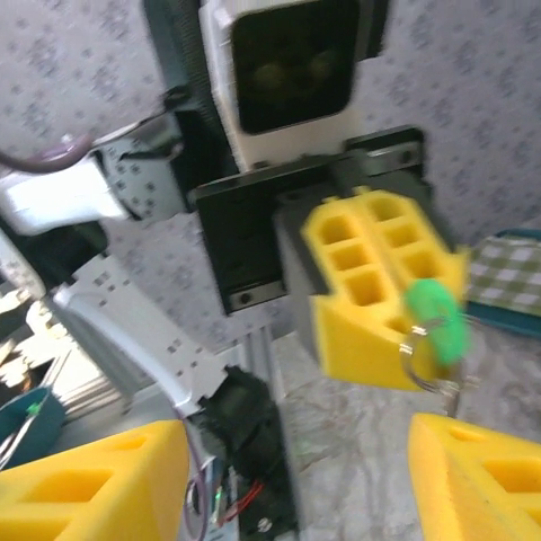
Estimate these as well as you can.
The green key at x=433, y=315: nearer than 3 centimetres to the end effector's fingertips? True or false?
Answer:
False
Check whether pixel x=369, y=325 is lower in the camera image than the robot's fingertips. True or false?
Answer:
False
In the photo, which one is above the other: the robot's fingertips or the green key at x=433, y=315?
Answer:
The green key at x=433, y=315
